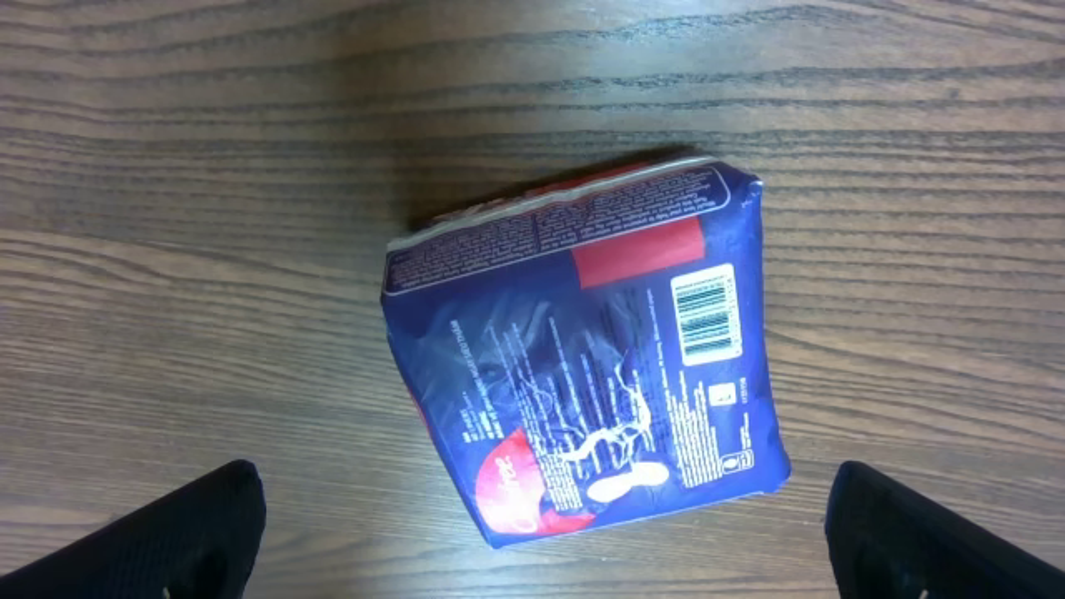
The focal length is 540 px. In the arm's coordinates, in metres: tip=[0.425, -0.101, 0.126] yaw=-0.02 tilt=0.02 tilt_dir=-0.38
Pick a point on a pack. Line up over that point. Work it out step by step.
Pack: at (571, 298)
Spot straight below the gripper: (526, 303)
Gap right in the picture ≈ 0.014 m
Gap up in the picture ≈ 0.002 m
Picture right, in the arm's axes = (cos(yaw), sin(yaw)) = (cos(-0.02), sin(-0.02)) = (1.000, -0.020)
Picture up, in the arm's axes = (-sin(yaw), cos(yaw)) = (0.020, 1.000)
Move = gap right × picture right + gap up × picture up = 0.014 × (1.000, -0.020) + 0.002 × (0.020, 1.000) = (0.014, 0.002) m
New position = tip + move = (0.425, -0.101) + (0.014, 0.002) = (0.439, -0.099) m
Length of the move = √(0.014² + 0.002²) = 0.014 m
Already lined up (within 0.02 m)? 0.014 < 0.02, so yes
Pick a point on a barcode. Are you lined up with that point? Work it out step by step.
Barcode: at (704, 288)
Spot straight below the gripper: (526, 303)
Gap right in the picture ≈ 0.053 m
Gap up in the picture ≈ 0.005 m
Picture right, in the arm's axes = (cos(yaw), sin(yaw)) = (cos(-0.02), sin(-0.02)) = (1.000, -0.020)
Picture up, in the arm's axes = (-sin(yaw), cos(yaw)) = (0.020, 1.000)
Move = gap right × picture right + gap up × picture up = 0.053 × (1.000, -0.020) + 0.005 × (0.020, 1.000) = (0.053, 0.004) m
New position = tip + move = (0.425, -0.101) + (0.053, 0.004) = (0.478, -0.097) m
Length of the move = √(0.053² + 0.004²) = 0.053 m
Lined up (within 0.02 m)? 0.053 ≥ 0.02, so no
